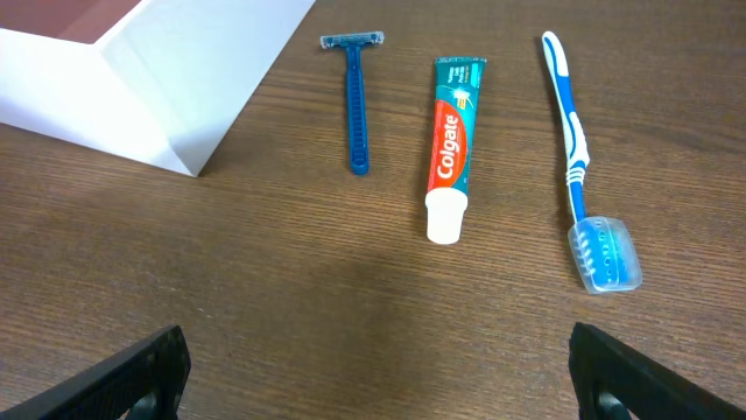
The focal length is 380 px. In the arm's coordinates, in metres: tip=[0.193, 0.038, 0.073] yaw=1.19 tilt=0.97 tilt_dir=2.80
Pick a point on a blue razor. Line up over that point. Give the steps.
Blue razor: at (351, 41)
Where the gripper would land: (379, 384)
Gap right in the picture ≈ -0.020 m
Gap up in the picture ≈ 0.231 m
Picture right, in the arm's axes = (cos(yaw), sin(yaw)) = (cos(1.19), sin(1.19)) = (0.372, 0.928)
Picture up, in the arm's axes = (-sin(yaw), cos(yaw)) = (-0.928, 0.372)
Move = gap right × picture right + gap up × picture up = -0.020 × (0.372, 0.928) + 0.231 × (-0.928, 0.372) = (-0.222, 0.067) m
Target = tip + move = (0.193, 0.038) + (-0.222, 0.067) = (-0.029, 0.105) m
Length of the move = √((-0.222)² + 0.067²) = 0.232 m
Lined up already (within 0.02 m)? 0.232 ≥ 0.02, so no
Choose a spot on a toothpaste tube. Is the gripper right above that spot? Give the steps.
Toothpaste tube: at (459, 70)
Where the gripper would land: (379, 384)
Gap right in the picture ≈ 0.054 m
Gap up in the picture ≈ 0.188 m
Picture right, in the arm's axes = (cos(yaw), sin(yaw)) = (cos(1.19), sin(1.19)) = (0.372, 0.928)
Picture up, in the arm's axes = (-sin(yaw), cos(yaw)) = (-0.928, 0.372)
Move = gap right × picture right + gap up × picture up = 0.054 × (0.372, 0.928) + 0.188 × (-0.928, 0.372) = (-0.154, 0.120) m
Target = tip + move = (0.193, 0.038) + (-0.154, 0.120) = (0.039, 0.158) m
Length of the move = √((-0.154)² + 0.120²) = 0.195 m
Lined up (within 0.02 m)? 0.195 ≥ 0.02, so no
